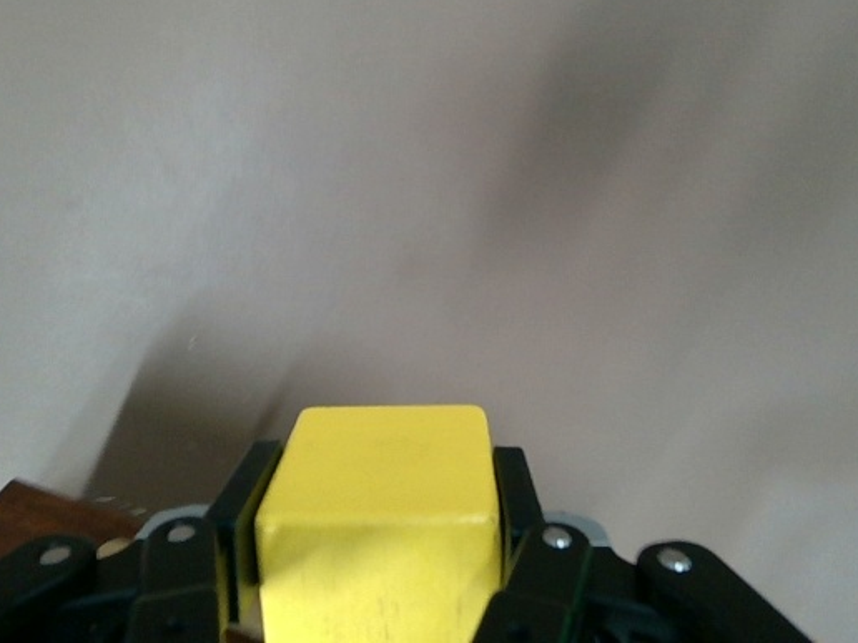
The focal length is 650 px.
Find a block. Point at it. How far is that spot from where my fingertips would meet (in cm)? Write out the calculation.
Where the fingertips would meet: pixel (390, 480), depth ≈ 16.4 cm
Block: pixel (379, 544), depth ≈ 12.4 cm
Forward = object depth - fingertip depth = 12.4 - 16.4 = -4.0 cm
Right of the fingertips ≈ 0.1 cm
Down from the fingertips ≈ -0.2 cm
Distance = sqrt(forward^2 + right^2 + down^2) = sqrt((-4.0)^2 + 0.1^2 + (-0.2)^2) = 4.0 cm
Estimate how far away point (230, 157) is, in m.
0.427
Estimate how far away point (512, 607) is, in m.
0.090
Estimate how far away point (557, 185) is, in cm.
45.2
